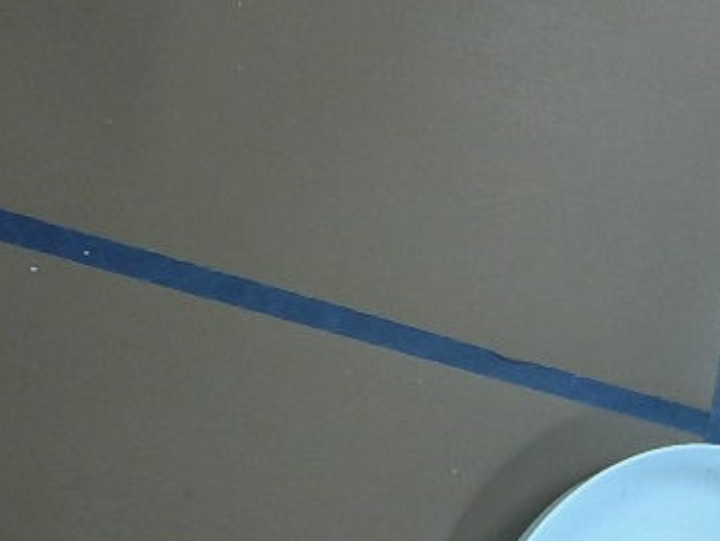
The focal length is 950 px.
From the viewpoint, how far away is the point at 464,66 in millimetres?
352

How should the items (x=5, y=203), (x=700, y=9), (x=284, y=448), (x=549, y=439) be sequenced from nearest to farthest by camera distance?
(x=5, y=203)
(x=284, y=448)
(x=549, y=439)
(x=700, y=9)

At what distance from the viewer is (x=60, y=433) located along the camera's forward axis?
30.9 centimetres

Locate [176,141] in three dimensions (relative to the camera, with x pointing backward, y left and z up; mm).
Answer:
(-319, 62, 43)

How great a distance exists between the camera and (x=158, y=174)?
318mm

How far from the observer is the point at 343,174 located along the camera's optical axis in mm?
337

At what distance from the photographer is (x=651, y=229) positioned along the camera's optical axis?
0.38 meters

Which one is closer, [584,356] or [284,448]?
[284,448]

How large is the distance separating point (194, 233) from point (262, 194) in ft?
0.09

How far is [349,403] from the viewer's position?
0.34m

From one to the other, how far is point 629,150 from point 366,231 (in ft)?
0.38

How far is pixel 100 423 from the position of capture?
31.2 centimetres

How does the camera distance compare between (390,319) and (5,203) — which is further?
(390,319)

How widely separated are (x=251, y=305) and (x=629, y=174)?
159 mm

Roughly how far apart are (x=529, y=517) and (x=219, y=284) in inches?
5.70

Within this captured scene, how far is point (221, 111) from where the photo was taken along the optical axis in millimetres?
324

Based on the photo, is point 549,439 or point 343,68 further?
point 549,439

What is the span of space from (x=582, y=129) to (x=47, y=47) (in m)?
0.20

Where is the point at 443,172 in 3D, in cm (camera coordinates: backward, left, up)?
(-34.9, -3.1, 3.6)

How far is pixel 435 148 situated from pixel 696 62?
0.406ft

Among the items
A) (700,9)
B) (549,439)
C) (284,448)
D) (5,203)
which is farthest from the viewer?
(700,9)

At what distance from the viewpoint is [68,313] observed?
30.9cm

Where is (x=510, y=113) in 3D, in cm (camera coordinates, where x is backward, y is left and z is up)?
(-35.8, -5.8, 6.0)
